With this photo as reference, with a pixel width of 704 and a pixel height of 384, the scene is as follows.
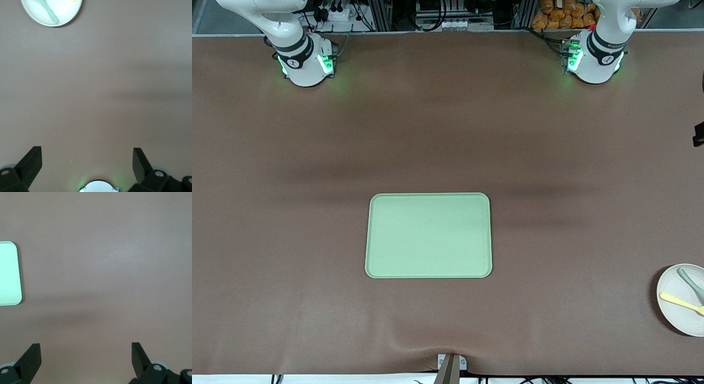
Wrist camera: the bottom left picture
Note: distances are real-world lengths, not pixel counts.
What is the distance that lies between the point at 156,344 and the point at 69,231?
61.2 centimetres

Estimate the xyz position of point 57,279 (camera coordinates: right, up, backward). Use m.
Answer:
(-0.163, 0.036, -0.654)

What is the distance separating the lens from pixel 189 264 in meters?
0.634

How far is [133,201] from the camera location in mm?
611

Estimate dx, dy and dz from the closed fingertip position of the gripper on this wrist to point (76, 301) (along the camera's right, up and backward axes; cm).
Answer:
(-7.4, 0.1, -50.0)

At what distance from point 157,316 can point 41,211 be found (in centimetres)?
65.5

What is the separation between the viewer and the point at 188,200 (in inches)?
23.85

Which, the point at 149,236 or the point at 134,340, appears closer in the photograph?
the point at 149,236

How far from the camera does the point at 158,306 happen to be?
65.7 centimetres

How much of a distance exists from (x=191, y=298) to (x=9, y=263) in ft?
2.567

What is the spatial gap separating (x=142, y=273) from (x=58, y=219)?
1.336ft

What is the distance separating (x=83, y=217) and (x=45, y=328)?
1.625 feet

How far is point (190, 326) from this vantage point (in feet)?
2.177

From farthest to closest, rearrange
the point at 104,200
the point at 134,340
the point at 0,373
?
1. the point at 134,340
2. the point at 104,200
3. the point at 0,373

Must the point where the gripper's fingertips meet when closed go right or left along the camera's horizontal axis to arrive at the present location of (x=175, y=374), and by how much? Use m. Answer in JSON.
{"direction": "right", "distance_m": 0.065}

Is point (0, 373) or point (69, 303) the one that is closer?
point (0, 373)

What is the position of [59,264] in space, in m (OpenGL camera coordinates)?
(-0.151, 0.098, -0.647)

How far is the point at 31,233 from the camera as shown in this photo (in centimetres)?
63.5

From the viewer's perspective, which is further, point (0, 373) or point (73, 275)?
point (73, 275)

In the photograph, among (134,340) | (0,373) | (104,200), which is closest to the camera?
(0,373)

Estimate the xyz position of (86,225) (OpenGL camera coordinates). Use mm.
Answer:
(-36, 252, -626)

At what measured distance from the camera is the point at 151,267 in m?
0.639

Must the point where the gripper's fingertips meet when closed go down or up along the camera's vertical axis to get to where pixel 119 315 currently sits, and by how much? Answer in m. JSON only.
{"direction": "down", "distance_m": 0.059}

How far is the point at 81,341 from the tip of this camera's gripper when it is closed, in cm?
55.0

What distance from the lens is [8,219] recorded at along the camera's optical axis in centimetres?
63.0

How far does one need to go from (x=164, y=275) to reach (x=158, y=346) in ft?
1.028

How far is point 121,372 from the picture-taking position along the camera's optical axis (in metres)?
0.695
